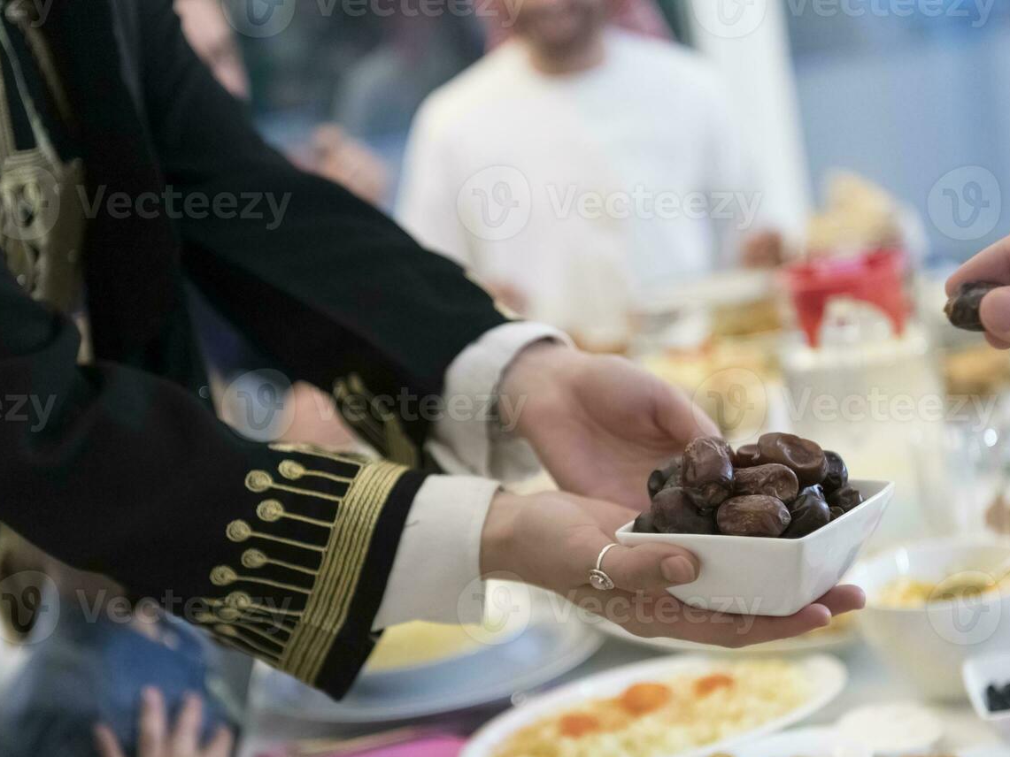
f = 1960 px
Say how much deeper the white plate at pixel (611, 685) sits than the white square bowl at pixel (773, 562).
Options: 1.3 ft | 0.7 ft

1.3 ft

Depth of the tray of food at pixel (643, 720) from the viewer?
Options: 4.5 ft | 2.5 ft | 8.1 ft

4.5 ft

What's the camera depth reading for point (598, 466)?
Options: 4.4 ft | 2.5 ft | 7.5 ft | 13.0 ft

4.4 ft

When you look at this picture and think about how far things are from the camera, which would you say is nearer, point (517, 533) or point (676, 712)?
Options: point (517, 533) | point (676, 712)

point (517, 533)

